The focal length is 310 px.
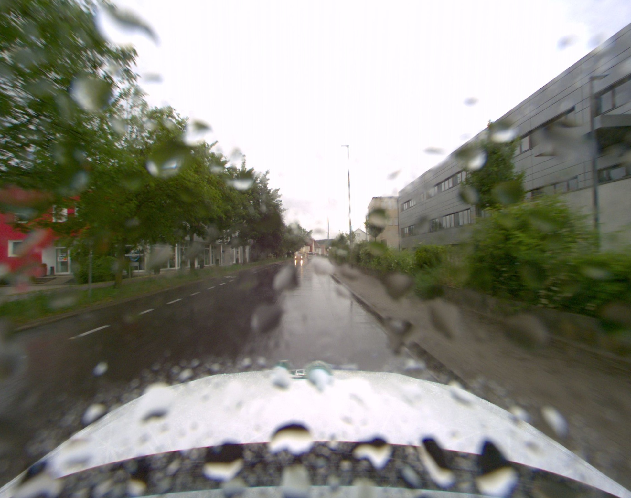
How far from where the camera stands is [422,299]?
9033 millimetres

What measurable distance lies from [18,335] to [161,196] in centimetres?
746

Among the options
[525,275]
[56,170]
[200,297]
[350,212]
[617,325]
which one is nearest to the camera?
[617,325]

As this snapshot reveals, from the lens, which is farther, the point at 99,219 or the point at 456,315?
the point at 99,219

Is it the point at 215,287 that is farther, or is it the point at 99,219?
the point at 215,287

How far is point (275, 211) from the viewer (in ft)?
119

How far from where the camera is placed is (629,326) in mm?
3831

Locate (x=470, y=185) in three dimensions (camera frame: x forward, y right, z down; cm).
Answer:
(1199, 571, -232)

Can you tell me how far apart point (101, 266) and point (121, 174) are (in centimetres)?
1733

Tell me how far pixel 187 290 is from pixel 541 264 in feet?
39.7

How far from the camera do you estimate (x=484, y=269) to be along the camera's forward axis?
6.26 m

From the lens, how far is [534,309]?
530 cm

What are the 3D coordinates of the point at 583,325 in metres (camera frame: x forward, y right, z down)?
(4.44, 3.62, 1.02)

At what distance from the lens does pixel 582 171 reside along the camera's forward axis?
60.5 feet

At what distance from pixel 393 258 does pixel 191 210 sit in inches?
381

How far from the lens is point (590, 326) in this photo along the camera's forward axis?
14.2ft

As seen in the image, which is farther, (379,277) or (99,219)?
(379,277)

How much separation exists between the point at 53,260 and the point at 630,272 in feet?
113

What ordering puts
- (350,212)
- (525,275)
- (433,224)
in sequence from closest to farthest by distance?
(525,275) < (350,212) < (433,224)

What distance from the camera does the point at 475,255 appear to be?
6.62m

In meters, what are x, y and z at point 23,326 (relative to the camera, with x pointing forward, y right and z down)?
(6.12, -6.01, 1.57)

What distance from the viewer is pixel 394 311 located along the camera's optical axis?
24.9 ft

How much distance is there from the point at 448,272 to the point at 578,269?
410 centimetres
